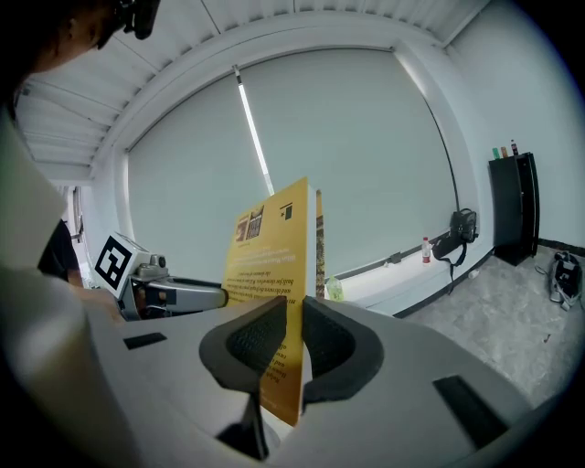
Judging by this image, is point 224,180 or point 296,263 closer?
point 296,263

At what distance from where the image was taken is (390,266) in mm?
996

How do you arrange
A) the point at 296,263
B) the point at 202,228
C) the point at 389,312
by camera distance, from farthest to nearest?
1. the point at 202,228
2. the point at 389,312
3. the point at 296,263

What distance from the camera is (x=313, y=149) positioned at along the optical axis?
2.906 ft

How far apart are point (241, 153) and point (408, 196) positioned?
4.411 ft

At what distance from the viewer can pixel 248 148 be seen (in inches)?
36.68

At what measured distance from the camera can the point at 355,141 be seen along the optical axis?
85.8 cm

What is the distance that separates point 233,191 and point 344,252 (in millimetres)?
958

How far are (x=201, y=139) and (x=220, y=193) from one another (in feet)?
1.782

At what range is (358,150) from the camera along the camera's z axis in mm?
867

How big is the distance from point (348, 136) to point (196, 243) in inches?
59.10

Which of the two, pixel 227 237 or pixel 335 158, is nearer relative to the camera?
pixel 335 158

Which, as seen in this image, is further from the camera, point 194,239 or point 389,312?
point 194,239

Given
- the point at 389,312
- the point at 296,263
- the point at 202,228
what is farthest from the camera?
the point at 202,228

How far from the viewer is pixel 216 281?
1.117 meters

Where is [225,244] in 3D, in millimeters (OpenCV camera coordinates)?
(-567, 104, 1058)

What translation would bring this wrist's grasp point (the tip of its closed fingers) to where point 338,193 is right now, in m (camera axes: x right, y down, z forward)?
(0.315, -0.323, 0.819)

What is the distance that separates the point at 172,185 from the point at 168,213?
0.883 feet

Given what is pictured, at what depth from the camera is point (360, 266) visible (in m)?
1.042

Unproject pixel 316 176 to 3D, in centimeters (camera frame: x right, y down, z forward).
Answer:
(15.3, -38.2, 91.6)

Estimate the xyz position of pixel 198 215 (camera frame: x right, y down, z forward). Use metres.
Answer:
(-0.808, -0.140, 1.027)

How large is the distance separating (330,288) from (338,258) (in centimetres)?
25.1

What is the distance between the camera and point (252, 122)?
2.884ft

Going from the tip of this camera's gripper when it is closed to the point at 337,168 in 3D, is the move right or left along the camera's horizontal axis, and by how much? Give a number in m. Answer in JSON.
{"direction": "right", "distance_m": 0.310}

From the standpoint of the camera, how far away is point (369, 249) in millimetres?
977

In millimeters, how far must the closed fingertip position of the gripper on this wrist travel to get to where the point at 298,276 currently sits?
20

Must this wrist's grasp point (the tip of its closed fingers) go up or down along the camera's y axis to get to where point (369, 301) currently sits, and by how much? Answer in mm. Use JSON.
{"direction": "down", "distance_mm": 412}
